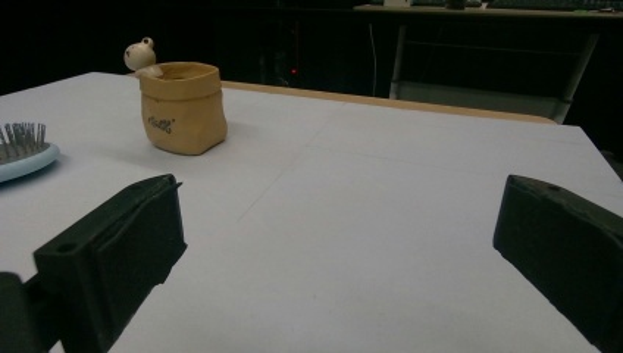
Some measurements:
How far is the tan pouch from me, looking through this camera? No need to be exact.
296 mm

Tell me if the tan pouch is wider than 200 mm. True or false?
false

